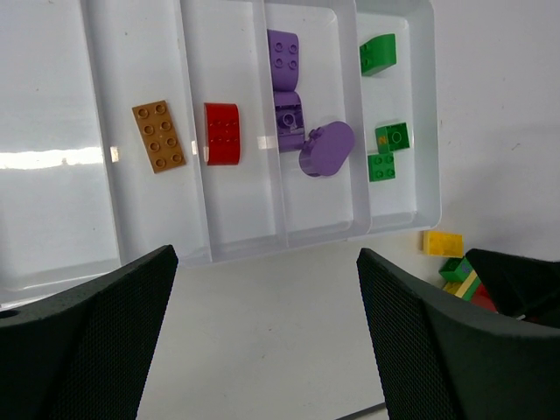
1. Across, is the red lego at (222, 115) bigger than 5 cm? (Y/N)
N
2. Give me the longest visible dimension of the red lego at (222, 115). No need to be exact. Answer in a sentence.
Taking its longest dimension, the red lego at (222, 115) measures about 6 cm.
3. Of the green square brick at (380, 164) and the red lego at (222, 115), which has the smaller depth? Answer in a sentence.
Of the green square brick at (380, 164) and the red lego at (222, 115), the shallower in depth is the red lego.
4. Find the real distance, not the image one, between the green square brick at (380, 164) and the red lego at (222, 115). No need to be exact. Answer in a sentence.
The estimated distance from the red lego at (222, 115) to the green square brick at (380, 164) is 19 cm.
5. i need the depth for the white tray at (86, 207)
No need to be exact. Answer in a sentence.
The white tray at (86, 207) lies at roughly 32 cm from the camera.
